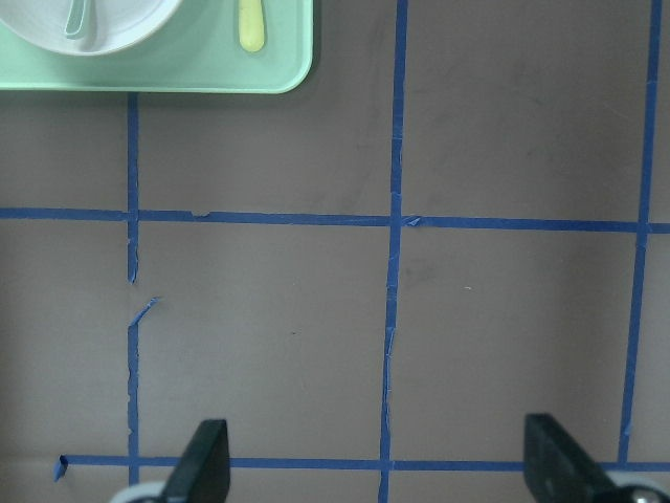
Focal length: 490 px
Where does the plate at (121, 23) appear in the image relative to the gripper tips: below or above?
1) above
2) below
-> 1)
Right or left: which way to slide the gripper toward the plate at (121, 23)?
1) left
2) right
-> 1)
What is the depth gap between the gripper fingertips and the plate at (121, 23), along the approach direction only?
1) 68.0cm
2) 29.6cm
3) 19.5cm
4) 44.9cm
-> 2)
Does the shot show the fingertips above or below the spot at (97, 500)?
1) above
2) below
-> 1)
